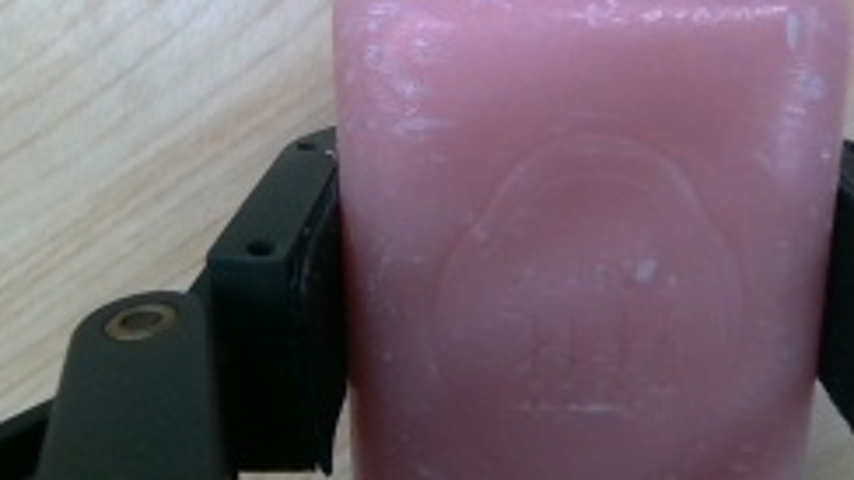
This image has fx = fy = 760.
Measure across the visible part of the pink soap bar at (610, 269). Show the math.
Physical span: about 5.0 cm
Opposite edges: (348, 269), (824, 269)
Span in the image = 824 - 348 = 476 px
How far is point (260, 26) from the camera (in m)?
0.118
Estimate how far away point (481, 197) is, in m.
0.074
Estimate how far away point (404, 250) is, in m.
0.076
